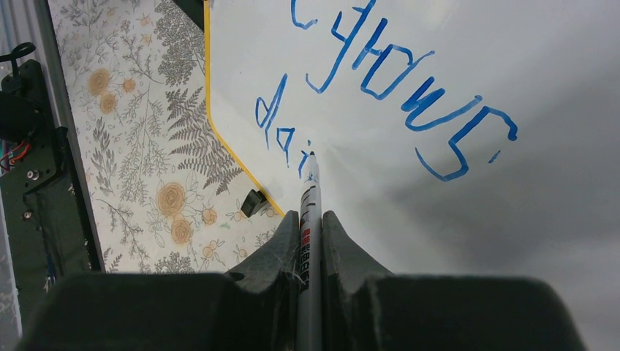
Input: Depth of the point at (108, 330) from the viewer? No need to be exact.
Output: 30 mm.
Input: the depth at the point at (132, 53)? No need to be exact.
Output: 426 mm.
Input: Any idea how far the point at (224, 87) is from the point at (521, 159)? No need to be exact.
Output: 230 mm.
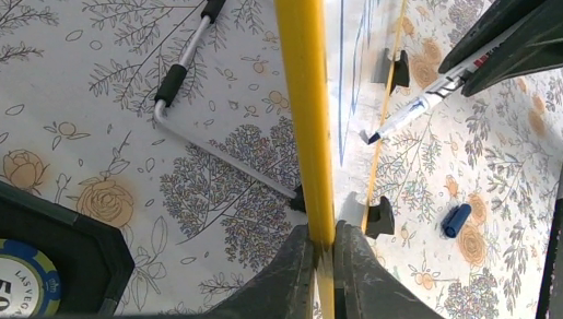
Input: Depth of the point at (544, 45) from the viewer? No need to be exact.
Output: 227 mm.
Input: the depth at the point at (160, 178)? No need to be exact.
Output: 270 mm.
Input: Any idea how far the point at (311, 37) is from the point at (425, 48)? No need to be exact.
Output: 451 mm.
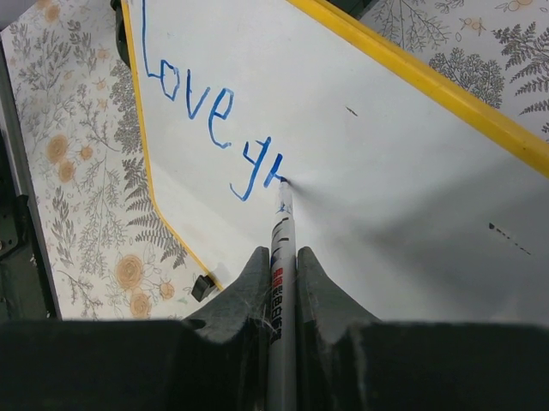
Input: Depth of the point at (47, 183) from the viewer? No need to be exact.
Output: 506 mm.
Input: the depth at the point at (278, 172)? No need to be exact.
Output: 193 mm.
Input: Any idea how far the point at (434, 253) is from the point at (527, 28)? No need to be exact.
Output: 297 mm.
